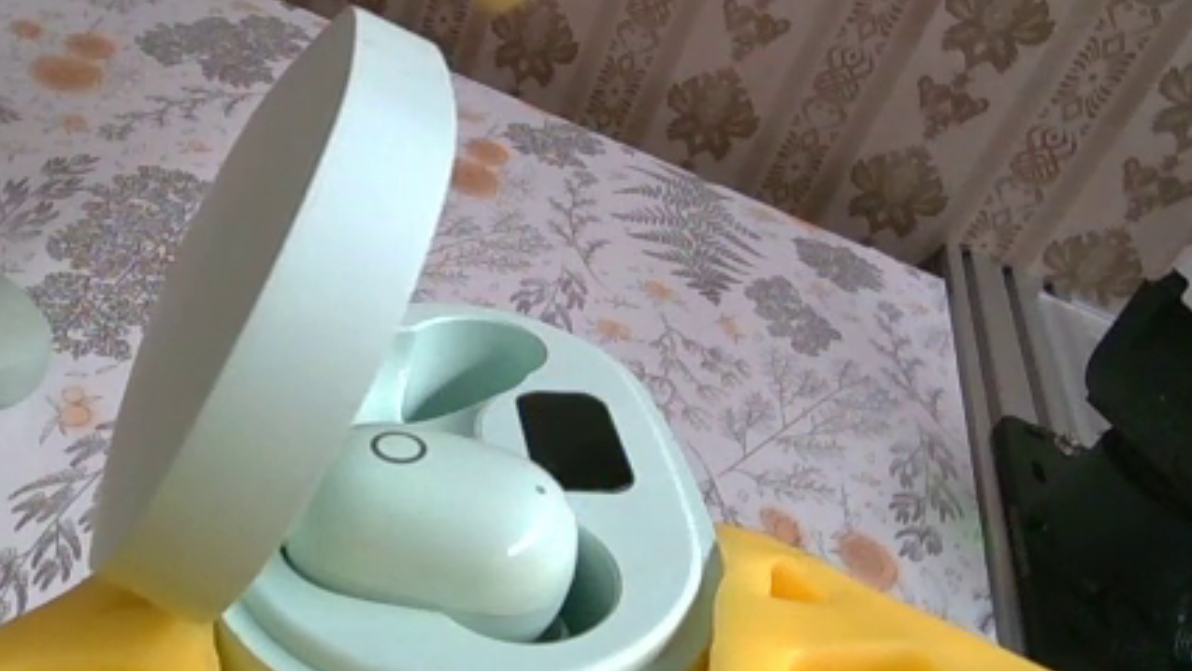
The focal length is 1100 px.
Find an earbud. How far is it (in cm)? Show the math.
Location: (450, 523)
Edge pixels: (418, 603), (465, 439)
Size in the image = sqrt((465 - 418)^2 + (603 - 439)^2) = 171 px
Actual size: about 1.2 cm
Depth = focal length * actual size / size in the image = 1100 * 1.2 / 171 = 7.7 cm
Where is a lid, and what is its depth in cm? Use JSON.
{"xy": [301, 256], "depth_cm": 6.5}
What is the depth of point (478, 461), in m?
0.079
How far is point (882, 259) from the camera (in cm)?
72.3
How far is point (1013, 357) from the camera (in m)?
0.657
